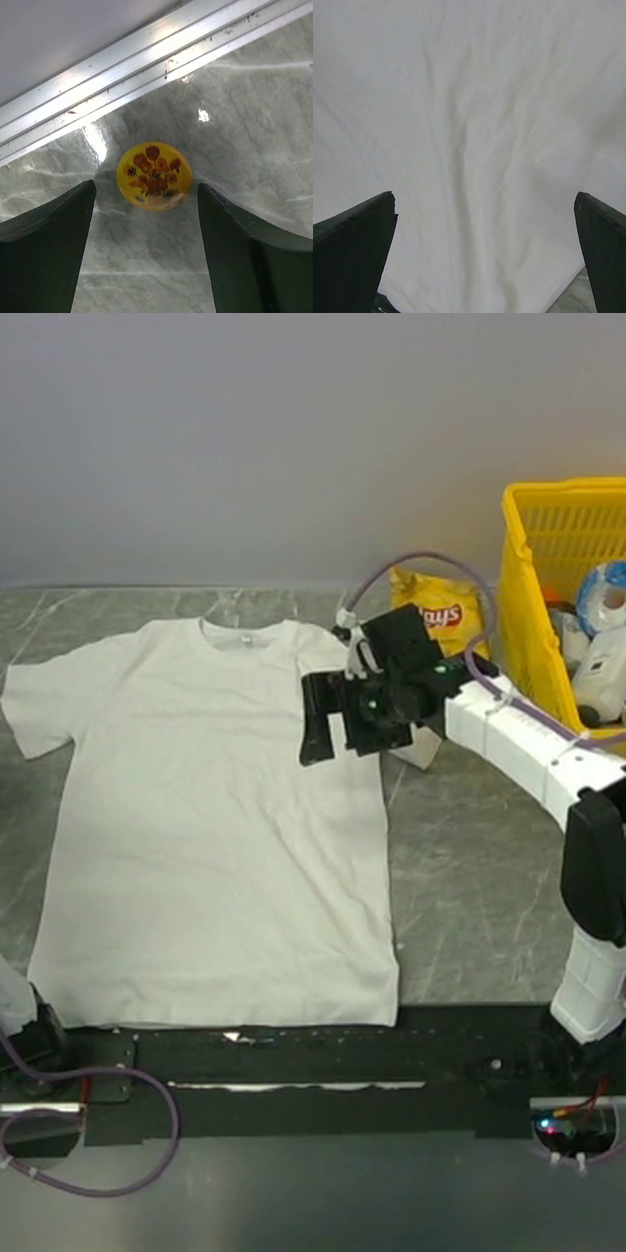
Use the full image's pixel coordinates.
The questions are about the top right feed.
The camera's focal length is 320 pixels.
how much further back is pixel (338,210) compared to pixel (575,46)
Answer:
17.2 cm
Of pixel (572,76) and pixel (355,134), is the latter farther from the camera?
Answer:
Yes
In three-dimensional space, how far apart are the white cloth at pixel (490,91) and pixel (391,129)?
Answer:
11.7 cm
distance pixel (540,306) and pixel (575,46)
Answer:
23.8 cm
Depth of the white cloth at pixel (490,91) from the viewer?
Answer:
26.7 cm
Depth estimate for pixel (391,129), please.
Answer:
32.7 cm
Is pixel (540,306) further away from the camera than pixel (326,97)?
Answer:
No
